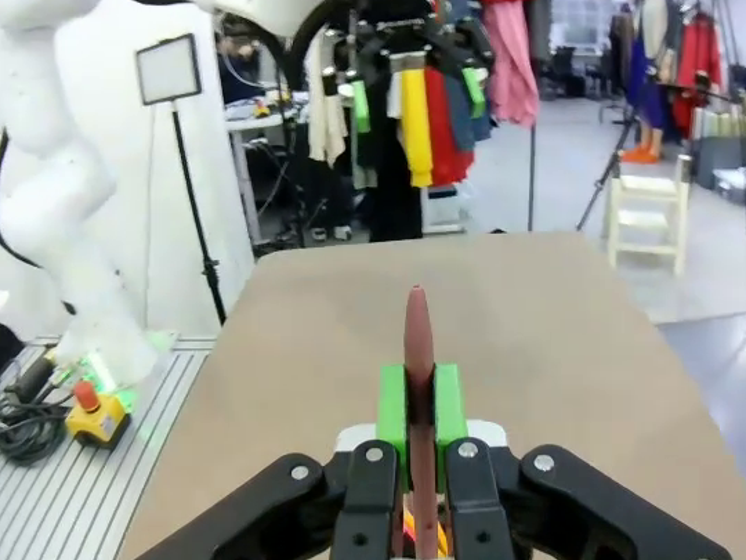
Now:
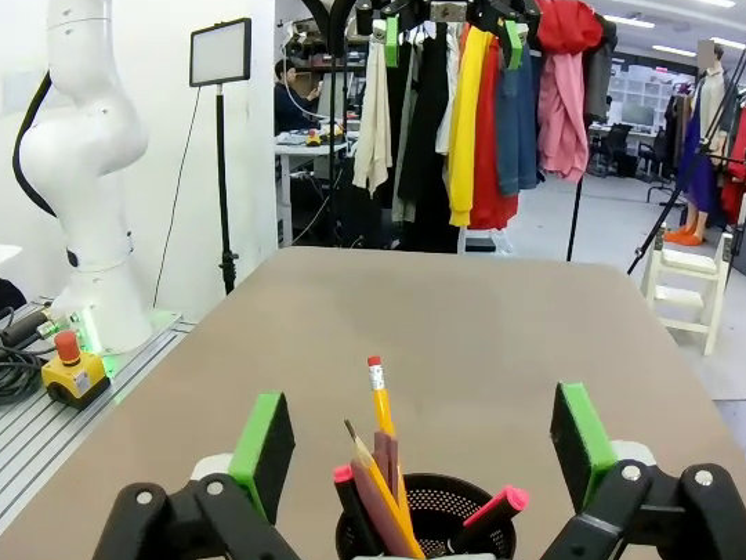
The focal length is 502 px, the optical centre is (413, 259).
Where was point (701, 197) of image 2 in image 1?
[653, 114]
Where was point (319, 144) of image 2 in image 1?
[269, 114]
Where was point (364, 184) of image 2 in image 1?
[322, 157]
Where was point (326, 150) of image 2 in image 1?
[277, 120]
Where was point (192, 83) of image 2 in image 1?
[145, 102]
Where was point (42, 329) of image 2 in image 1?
[54, 379]
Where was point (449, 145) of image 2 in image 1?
[401, 111]
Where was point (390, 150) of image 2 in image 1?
[343, 120]
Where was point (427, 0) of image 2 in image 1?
[386, 54]
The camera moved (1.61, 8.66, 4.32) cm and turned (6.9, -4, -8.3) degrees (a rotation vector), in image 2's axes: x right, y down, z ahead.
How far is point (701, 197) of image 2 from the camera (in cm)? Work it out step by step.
Match in image 1: (653, 114)
Lens distortion: too large to triangulate
Estimated depth ≈ 408.2 cm
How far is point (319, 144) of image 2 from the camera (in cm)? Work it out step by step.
Match in image 1: (269, 114)
Lens distortion: too large to triangulate
Estimated depth ≈ 316.4 cm
